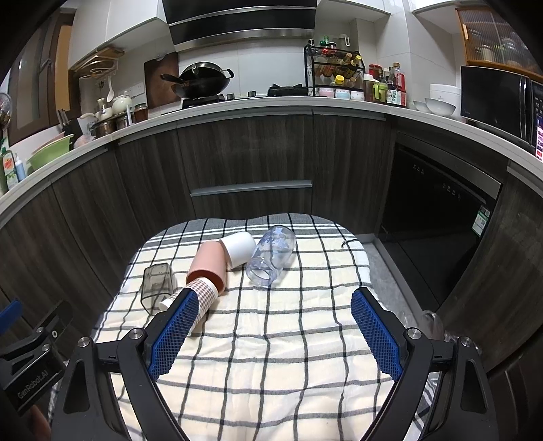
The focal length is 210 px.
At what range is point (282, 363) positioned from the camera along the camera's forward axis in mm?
266

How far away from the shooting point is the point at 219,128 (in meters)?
0.781

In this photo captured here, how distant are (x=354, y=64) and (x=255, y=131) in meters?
0.790

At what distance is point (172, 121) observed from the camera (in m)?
0.732

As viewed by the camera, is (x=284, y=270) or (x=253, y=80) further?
(x=253, y=80)

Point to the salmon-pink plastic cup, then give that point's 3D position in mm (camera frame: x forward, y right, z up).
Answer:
[207, 264], at (357, -122, -56)

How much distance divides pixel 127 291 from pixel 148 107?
4.482 feet

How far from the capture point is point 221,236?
0.539m

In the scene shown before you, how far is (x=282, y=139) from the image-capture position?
83.1 centimetres

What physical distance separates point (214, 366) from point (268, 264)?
0.656ft

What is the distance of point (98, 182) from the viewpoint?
0.675 meters

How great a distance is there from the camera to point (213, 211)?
1012 mm

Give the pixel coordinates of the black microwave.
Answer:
(495, 98)

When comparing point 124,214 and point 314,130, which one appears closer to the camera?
point 314,130

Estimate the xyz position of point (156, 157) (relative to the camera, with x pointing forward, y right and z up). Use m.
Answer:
(0.821, -0.559, 0.357)

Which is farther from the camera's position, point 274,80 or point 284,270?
point 274,80

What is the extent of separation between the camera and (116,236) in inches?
32.38

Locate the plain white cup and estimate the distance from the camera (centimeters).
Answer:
(239,249), 41.2 centimeters

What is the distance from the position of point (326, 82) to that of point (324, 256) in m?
1.222

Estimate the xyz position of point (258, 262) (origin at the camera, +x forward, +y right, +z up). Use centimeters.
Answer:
(37.3, -3.1, -5.3)

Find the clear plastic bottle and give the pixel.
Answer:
(271, 257)
